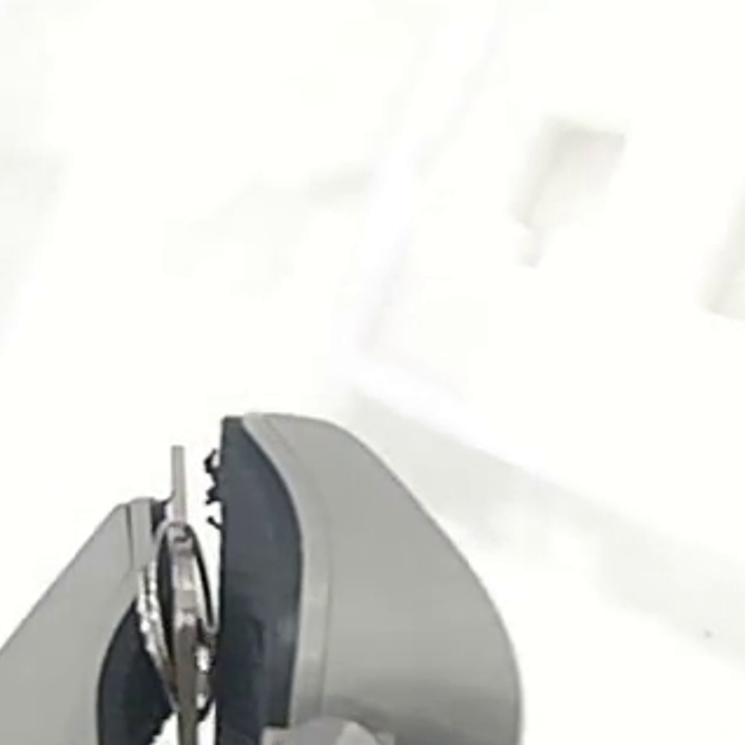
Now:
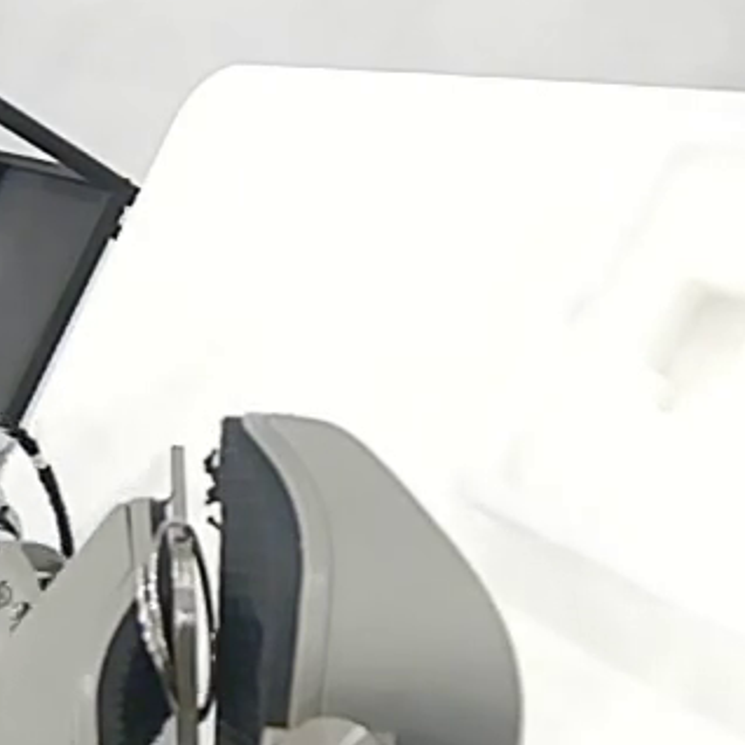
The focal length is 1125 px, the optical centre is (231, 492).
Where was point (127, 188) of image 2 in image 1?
out of view
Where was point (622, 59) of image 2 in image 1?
out of view
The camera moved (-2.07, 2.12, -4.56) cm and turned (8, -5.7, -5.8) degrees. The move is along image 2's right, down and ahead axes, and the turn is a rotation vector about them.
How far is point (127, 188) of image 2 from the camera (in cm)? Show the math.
Same point in image 1: out of view, so can't triangulate
Depth by eye ≈ 126.4 cm
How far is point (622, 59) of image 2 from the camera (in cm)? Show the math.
Same point in image 1: out of view, so can't triangulate
Depth by eye ≈ 135.3 cm
